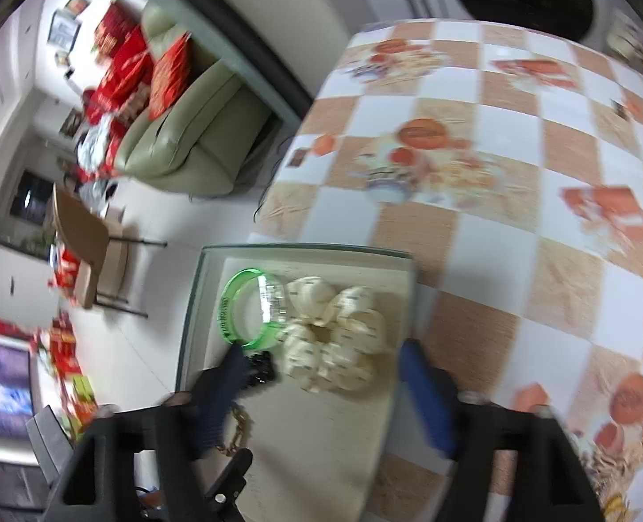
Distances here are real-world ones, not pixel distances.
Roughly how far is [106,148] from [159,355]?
2.039 m

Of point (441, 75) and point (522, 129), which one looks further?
point (441, 75)

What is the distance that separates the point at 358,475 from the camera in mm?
162

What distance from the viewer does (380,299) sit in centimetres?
20.0

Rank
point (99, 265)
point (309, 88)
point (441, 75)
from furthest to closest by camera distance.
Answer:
1. point (99, 265)
2. point (309, 88)
3. point (441, 75)

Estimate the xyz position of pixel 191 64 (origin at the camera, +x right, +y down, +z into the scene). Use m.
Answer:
(-0.589, -0.907, 0.896)

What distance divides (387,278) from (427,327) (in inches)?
1.86

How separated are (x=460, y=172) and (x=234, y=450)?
1.087ft

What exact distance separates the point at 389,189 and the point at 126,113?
1.844 m

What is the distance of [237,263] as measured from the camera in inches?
11.03

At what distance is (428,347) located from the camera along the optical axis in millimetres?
175

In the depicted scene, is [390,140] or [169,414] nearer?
[169,414]

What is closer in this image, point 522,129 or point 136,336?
point 522,129

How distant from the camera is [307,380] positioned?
177 millimetres

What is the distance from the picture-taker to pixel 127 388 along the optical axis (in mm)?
1346

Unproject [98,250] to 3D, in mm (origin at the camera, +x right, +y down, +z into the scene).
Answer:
(-1166, -72, 1067)

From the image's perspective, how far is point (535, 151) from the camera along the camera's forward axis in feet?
0.548

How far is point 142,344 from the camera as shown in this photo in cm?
133.0

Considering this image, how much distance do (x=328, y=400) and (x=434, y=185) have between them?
193 mm

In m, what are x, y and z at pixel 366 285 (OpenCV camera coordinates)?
(0.035, 0.019, 0.207)

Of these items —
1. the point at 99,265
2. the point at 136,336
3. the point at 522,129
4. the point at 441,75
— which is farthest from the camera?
the point at 136,336

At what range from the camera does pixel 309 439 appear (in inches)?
7.37
